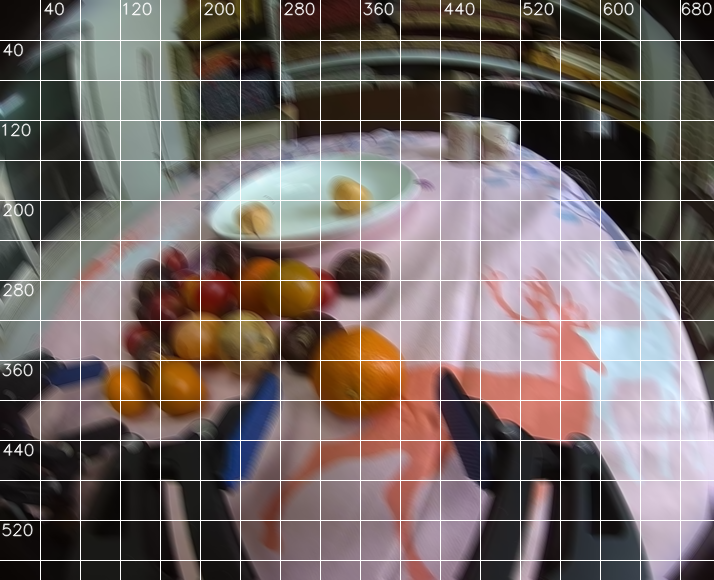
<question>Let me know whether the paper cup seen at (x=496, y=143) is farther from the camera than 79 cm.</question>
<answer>no</answer>
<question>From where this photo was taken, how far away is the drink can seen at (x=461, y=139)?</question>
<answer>40.1 cm</answer>
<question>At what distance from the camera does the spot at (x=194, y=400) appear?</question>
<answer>13.9 cm</answer>
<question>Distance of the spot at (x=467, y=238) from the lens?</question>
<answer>24.9 cm</answer>
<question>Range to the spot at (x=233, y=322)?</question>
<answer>15.2 cm</answer>
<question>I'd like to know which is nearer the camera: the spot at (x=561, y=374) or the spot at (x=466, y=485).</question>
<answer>the spot at (x=466, y=485)</answer>
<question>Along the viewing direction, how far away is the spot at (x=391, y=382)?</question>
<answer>12.5 cm</answer>
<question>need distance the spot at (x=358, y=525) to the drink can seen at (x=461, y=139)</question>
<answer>52.9 cm</answer>
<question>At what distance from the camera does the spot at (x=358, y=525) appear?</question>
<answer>9.5 cm</answer>
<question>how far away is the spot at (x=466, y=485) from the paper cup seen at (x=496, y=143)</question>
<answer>49.6 cm</answer>
